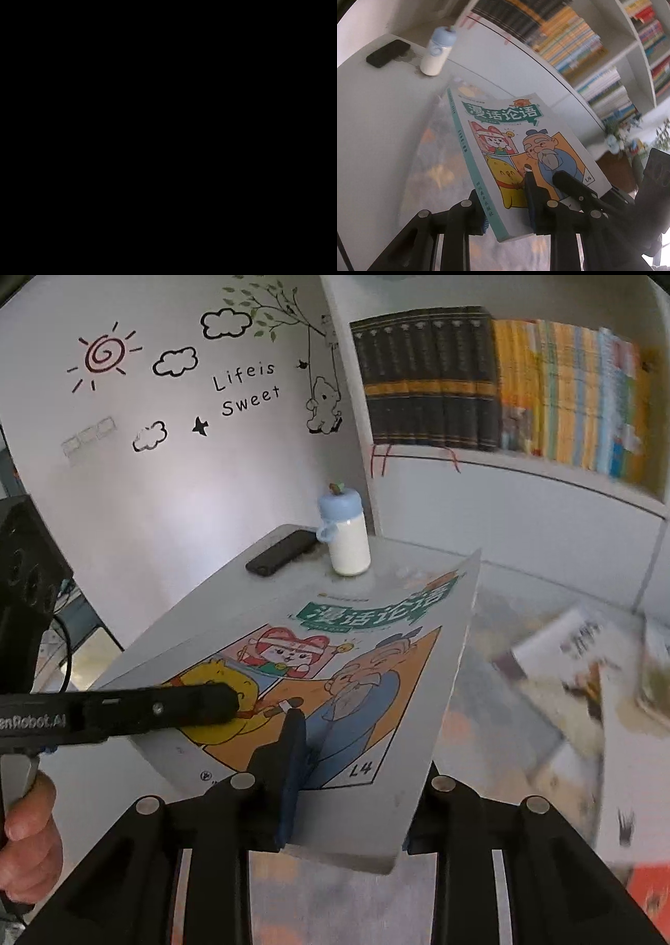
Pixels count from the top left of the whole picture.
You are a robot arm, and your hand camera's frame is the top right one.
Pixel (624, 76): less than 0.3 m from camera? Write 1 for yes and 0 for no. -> 0
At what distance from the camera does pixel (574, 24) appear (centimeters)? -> 34.5 cm
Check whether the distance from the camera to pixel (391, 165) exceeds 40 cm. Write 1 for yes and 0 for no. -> 0
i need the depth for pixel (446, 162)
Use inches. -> 10.2 in
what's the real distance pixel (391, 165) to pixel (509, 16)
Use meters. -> 0.485 m
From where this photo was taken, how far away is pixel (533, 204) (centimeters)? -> 7.9 cm
